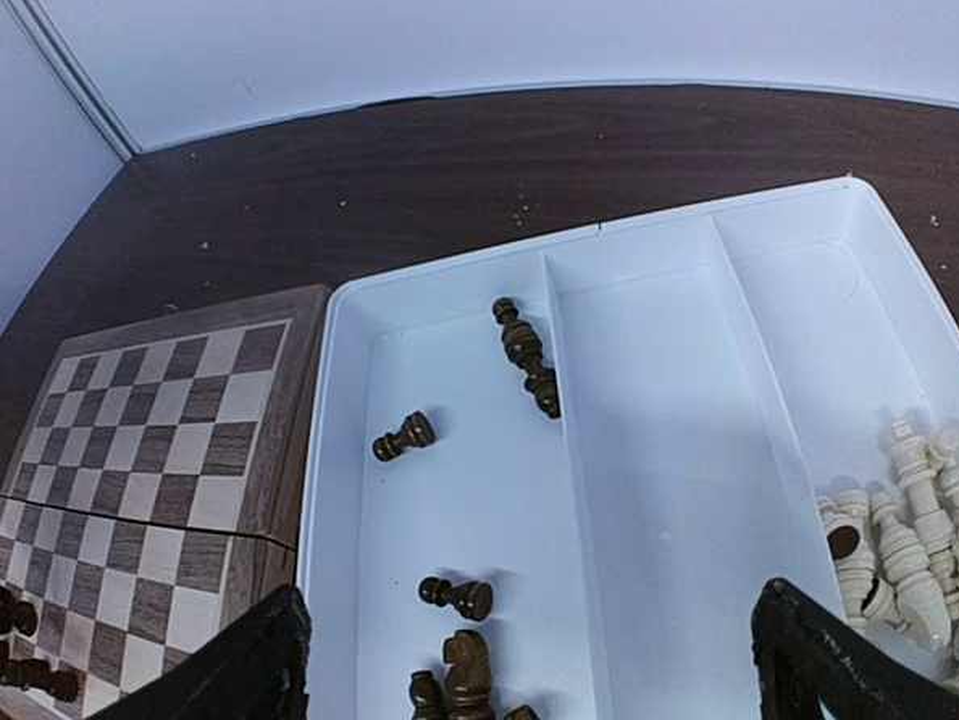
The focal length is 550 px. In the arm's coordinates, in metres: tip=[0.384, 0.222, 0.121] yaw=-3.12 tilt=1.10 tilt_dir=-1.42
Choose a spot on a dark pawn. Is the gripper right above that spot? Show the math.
Dark pawn: at (472, 598)
Going straight down, the gripper lands at: (601, 652)
Gap right in the image ≈ -0.046 m
Gap up in the image ≈ 0.022 m
Image right, in the arm's axes = (cos(yaw), sin(yaw)) = (cos(-3.12), sin(-3.12)) = (-1.000, -0.022)
Image up, in the arm's axes = (-sin(yaw), cos(yaw)) = (0.022, -1.000)
Move = gap right · image right + gap up · image up = -0.046 · (-1.000, -0.022) + 0.022 · (0.022, -1.000) = (0.046, -0.021) m
New position = tip + move = (0.384, 0.222) + (0.046, -0.021) = (0.430, 0.201) m
Length of the move = √(0.046² + (-0.021)²) = 0.051 m
Lined up (within 0.02 m)? 0.051 ≥ 0.02, so no
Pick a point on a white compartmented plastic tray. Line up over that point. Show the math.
White compartmented plastic tray: at (740, 341)
Going straight down, the gripper lands at: (601, 652)
Gap right in the image ≈ 0.071 m
Gap up in the image ≈ 0.122 m
Image right, in the arm's axes = (cos(yaw), sin(yaw)) = (cos(-3.12), sin(-3.12)) = (-1.000, -0.022)
Image up, in the arm's axes = (-sin(yaw), cos(yaw)) = (0.022, -1.000)
Move = gap right · image right + gap up · image up = 0.071 · (-1.000, -0.022) + 0.122 · (0.022, -1.000) = (-0.068, -0.124) m
New position = tip + move = (0.384, 0.222) + (-0.068, -0.124) = (0.316, 0.098) m
Length of the move = √((-0.068)² + (-0.124)²) = 0.141 m
Lined up already (within 0.02 m)? 0.141 ≥ 0.02, so no
